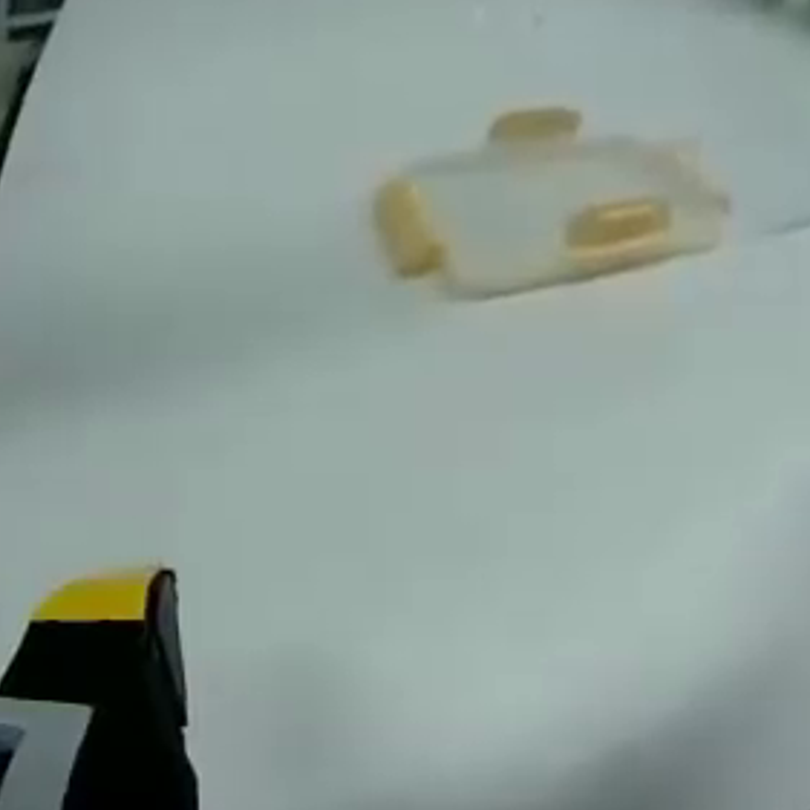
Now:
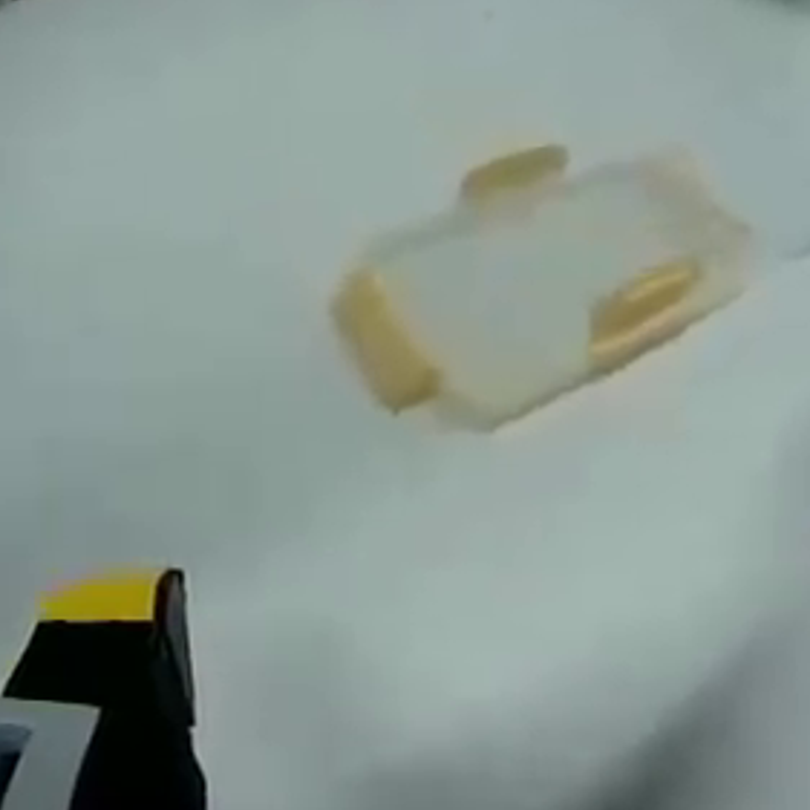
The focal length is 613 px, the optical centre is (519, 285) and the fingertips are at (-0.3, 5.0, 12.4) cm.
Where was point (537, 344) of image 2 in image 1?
[527, 248]
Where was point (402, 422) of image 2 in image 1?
[407, 282]
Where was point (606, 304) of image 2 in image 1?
[582, 215]
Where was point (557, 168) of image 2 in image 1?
[570, 129]
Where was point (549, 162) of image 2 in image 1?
[563, 123]
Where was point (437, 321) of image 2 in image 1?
[451, 220]
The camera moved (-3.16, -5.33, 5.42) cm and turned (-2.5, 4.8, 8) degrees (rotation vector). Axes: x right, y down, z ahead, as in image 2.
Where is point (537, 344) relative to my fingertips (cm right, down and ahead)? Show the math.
In image 1: (527, 248)
Lens distortion: small
With the camera's turn undone = (527, 248) rotated by (2.5, -4.8, -8) degrees = (469, 224)
Shift in y = 224 − 344 = -120 px
Pixels from centre = 224 − 285 = -61 px
Depth = (focal length × move down − pixels from centre × move ahead) / shift = (613 × (-5.33) − (-61) × 5.42) / (-120) = (-3267.29 − (-330.62)) / (-120) = -2936.67 / (-120) = 24.5 cm
Right of the camera = (x − centre x) × depth / focal length = (537 − 519) × 24.5 / 613 = 0.7 cm
Down from the camera = (y − centre y) × depth / focal length = (344 − 285) × 24.5 / 613 = 2.4 cm
From the fingertips = (right, down, depth) − fingertips = (0.7, 2.4, 24.5) − (-0.3, 5.0, 12.4) = (1.0, -2.6, 12.1) cm
Between the fingers? no
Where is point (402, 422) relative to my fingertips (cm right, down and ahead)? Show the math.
In image 1: (407, 282)
Lens distortion: small
With the camera's turn undone = (407, 282) rotated by (2.5, -4.8, -8) degrees = (352, 275)
Shift in y = 275 − 422 = -147 px
Pixels from centre = 275 − 285 = -10 px
Depth = (focal length × move down − pixels from centre × move ahead) / shift = (613 × (-5.33) − (-10) × 5.42) / (-147) = (-3267.29 − (-54.2)) / (-147) = -3213.09 / (-147) = 21.9 cm
Right of the camera ≈ -4.3 cm
Down from the camera ≈ 5.0 cm
From the fingertips = (right, down, depth) − fingertips = (-4.3, 5.0, 21.9) − (-0.3, 5.0, 12.4) = (-4.0, 0.0, 9.5) cm
Between the fingers? no
